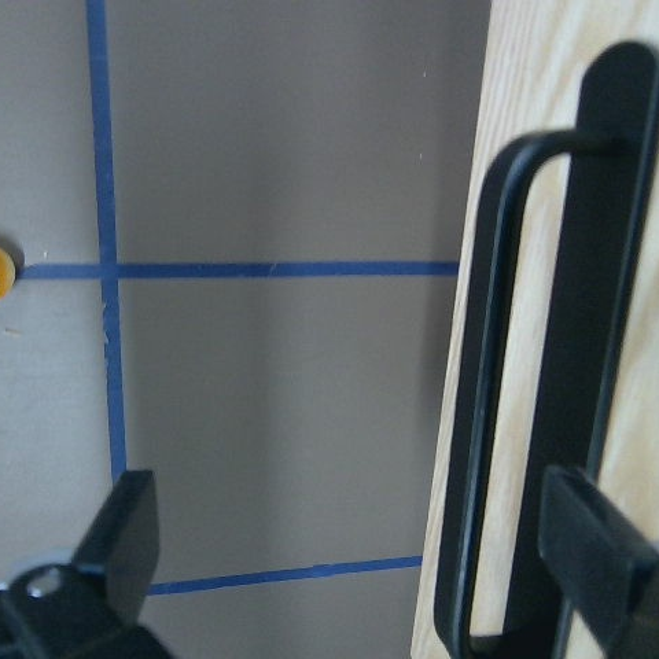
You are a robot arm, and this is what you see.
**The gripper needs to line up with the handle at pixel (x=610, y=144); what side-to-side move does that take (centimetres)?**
7.3 centimetres right

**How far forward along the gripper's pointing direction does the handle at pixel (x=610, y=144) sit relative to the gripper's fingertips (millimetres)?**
~39 millimetres

